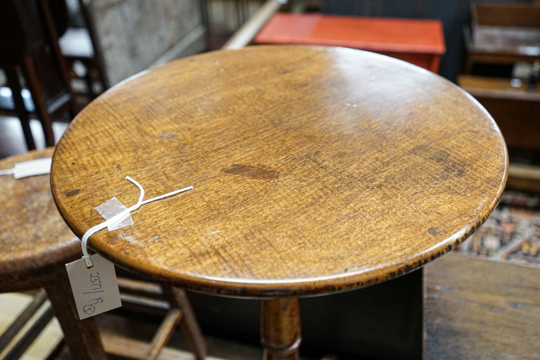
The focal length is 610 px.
In reality, the paper auction tag @ <94, 286> is 4.3 centimeters wide.
The real-world distance between the round wooden table top @ <281, 168> and the red table top @ <355, 32> is approximately 135.1 centimeters.
Along the camera's viewing axis, the round wooden table top @ <281, 168> is 61.0 centimeters out.
The bigger of the two, the red table top @ <355, 32> or the round wooden table top @ <281, 168>, is the red table top.
